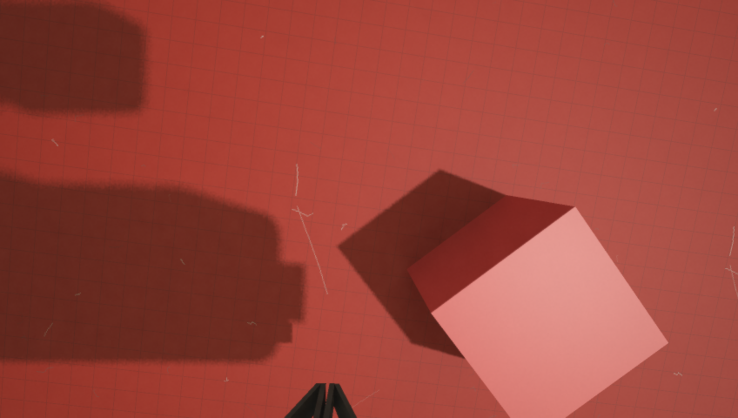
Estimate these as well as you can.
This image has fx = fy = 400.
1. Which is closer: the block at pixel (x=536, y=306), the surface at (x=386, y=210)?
block at pixel (x=536, y=306)
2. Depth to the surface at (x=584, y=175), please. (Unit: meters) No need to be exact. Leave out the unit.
0.16
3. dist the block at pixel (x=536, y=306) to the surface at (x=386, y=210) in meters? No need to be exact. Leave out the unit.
0.07
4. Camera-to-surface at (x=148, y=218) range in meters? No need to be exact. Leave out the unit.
0.15
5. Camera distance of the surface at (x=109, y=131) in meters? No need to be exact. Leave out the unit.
0.15
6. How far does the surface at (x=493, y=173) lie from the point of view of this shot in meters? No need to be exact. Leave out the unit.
0.16
